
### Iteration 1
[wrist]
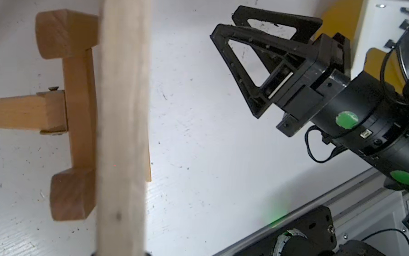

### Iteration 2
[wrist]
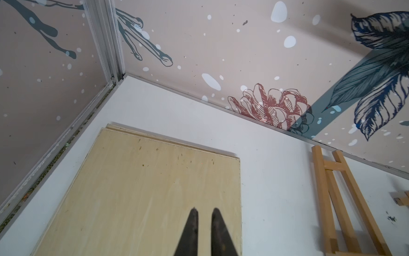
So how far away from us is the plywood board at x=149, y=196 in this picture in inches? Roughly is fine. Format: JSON {"value_in": 11}
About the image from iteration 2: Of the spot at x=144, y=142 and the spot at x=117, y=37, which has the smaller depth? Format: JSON {"value": "spot at x=144, y=142"}
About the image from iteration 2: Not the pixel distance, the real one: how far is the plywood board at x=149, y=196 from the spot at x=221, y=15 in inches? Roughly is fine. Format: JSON {"value_in": 14}
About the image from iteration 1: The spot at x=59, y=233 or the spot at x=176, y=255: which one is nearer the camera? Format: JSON {"value": "spot at x=59, y=233"}
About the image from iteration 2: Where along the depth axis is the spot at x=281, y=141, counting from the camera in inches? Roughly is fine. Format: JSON {"value_in": 18}
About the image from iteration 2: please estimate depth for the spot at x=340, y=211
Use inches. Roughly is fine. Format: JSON {"value_in": 14}
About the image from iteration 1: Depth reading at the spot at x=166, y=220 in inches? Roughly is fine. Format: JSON {"value_in": 17}
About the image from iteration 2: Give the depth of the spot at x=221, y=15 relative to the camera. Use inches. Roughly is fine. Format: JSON {"value_in": 12}
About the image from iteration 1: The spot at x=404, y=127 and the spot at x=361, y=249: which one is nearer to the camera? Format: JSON {"value": "spot at x=404, y=127"}
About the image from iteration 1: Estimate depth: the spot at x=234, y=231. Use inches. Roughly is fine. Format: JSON {"value_in": 20}
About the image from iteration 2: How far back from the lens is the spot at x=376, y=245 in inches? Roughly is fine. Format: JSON {"value_in": 14}
